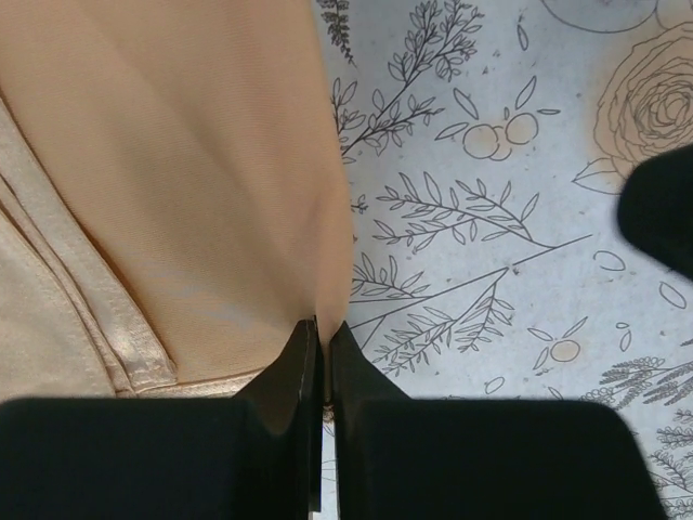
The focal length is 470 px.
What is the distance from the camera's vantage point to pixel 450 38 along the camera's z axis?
0.112m

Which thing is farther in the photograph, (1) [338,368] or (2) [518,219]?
(2) [518,219]

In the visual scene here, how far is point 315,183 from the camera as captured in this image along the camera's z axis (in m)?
0.127

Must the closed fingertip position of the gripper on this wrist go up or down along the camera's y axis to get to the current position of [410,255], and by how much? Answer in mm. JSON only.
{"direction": "up", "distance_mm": 22}

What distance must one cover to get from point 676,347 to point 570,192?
6.9 centimetres

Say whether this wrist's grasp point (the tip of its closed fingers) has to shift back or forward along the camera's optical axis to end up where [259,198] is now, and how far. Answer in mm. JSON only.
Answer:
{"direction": "back", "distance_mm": 20}

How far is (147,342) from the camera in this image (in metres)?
0.147

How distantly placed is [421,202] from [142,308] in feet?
0.300

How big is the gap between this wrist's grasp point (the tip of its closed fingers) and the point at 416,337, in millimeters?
30

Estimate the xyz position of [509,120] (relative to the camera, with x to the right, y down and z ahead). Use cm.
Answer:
(4.2, -3.6, 12.0)

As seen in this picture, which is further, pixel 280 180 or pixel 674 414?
pixel 674 414

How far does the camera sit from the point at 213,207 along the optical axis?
0.426ft

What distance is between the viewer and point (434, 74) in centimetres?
11.6

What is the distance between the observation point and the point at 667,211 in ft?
0.209

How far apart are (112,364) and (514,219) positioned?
5.29 inches

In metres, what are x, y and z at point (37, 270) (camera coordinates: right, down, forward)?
(-0.093, 0.003, 0.135)

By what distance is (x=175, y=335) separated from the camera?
0.488 feet

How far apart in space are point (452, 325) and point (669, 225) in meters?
0.090

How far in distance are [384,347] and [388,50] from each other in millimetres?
90

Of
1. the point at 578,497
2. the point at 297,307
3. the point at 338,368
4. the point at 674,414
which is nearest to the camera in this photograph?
the point at 578,497

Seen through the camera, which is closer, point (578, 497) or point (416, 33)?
point (578, 497)

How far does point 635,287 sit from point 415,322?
6.7cm

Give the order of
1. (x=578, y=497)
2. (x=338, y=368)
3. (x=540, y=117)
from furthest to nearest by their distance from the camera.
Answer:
(x=540, y=117) > (x=338, y=368) > (x=578, y=497)

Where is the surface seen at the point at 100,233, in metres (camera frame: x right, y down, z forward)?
(-0.071, -0.008, 0.132)

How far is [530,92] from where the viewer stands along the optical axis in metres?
0.117

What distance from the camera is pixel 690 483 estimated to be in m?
0.181

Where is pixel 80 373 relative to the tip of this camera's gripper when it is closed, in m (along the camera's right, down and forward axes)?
(-0.082, 0.018, 0.003)
